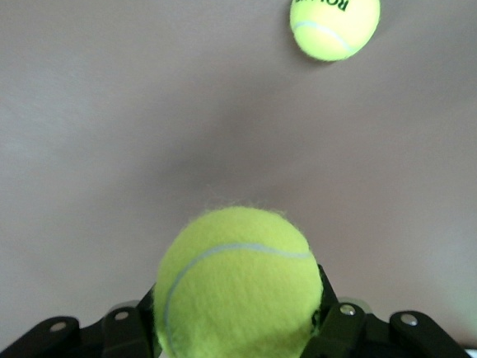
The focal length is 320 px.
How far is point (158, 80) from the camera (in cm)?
29.5
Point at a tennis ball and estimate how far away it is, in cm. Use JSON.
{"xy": [239, 287], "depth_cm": 10.2}
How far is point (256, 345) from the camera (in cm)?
9.9
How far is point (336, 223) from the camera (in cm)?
36.2
